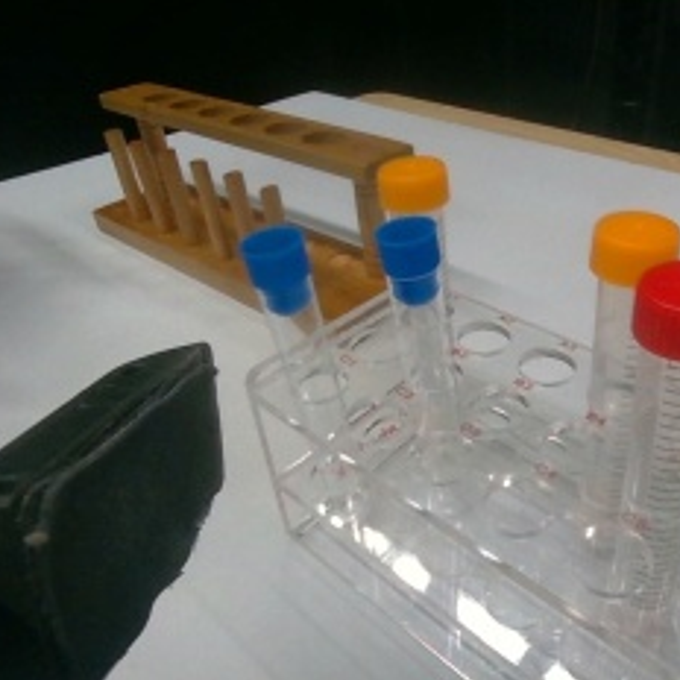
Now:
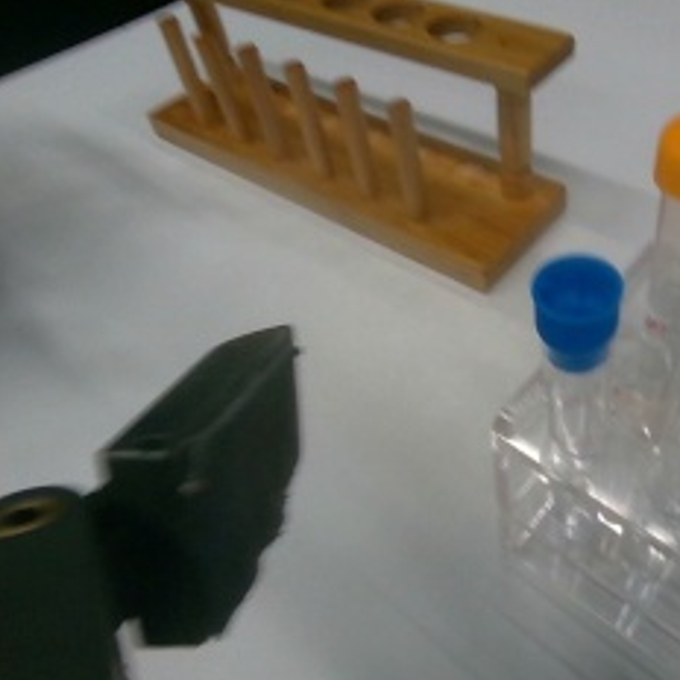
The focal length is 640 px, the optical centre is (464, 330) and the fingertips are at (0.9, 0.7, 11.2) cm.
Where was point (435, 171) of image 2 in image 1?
[317, 257]
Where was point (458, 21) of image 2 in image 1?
[327, 135]
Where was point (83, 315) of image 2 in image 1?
out of view
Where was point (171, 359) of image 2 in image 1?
[56, 389]
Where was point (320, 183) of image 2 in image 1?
[220, 263]
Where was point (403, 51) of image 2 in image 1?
[285, 154]
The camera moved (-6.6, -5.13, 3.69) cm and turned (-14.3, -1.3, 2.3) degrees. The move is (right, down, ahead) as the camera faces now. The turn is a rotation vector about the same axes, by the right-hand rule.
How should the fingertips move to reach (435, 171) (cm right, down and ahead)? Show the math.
Match in image 1: (317, 257)
Lens distortion: small
Without the rotation = (317, 257) rotated by (14.3, 1.3, -2.3) degrees = (317, 94)
Shift in x = 317 - 435 = -118 px
Pixels from centre = 317 - 464 = -147 px
Depth = (focal length · move right - pixels from centre · move ahead) / shift = (640 · (-6.6) - (-147) · 3.69) / (-118) = (-4224 - (-542.43)) / (-118) = -3681.57 / (-118) = 31.2 cm
Right of the camera = (x - centre x) · depth / focal length = (435 - 464) · 31.2 / 640 = -1.4 cm
Down from the camera = (y - centre y) · depth / focal length = (171 - 330) · 31.2 / 640 = -7.8 cm
Offset = (right, down, depth) - fingertips = (-1.4, -7.8, 31.2) - (0.9, 0.7, 11.2) = (-2.3, -8.5, 20.0) cm
Between the fingers? no
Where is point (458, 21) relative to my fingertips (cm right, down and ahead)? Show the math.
Match in image 1: (327, 135)
Lens distortion: small
Without the rotation = (327, 135) rotated by (14.3, 1.3, -2.3) degrees = (315, -50)
Shift in x = 315 - 458 = -143 px
Pixels from centre = 315 - 464 = -149 px
Depth = (focal length · move right - pixels from centre · move ahead) / shift = (640 · (-6.6) - (-149) · 3.69) / (-143) = (-4224 - (-549.81)) / (-143) = -3674.19 / (-143) = 25.7 cm
Right of the camera = (x - centre x) · depth / focal length = (458 - 464) · 25.7 / 640 = -0.2 cm
Down from the camera = (y - centre y) · depth / focal length = (21 - 330) · 25.7 / 640 = -12.4 cm
Offset = (right, down, depth) - fingertips = (-0.2, -12.4, 25.7) - (0.9, 0.7, 11.2) = (-1.1, -13.1, 14.5) cm
Between the fingers? no
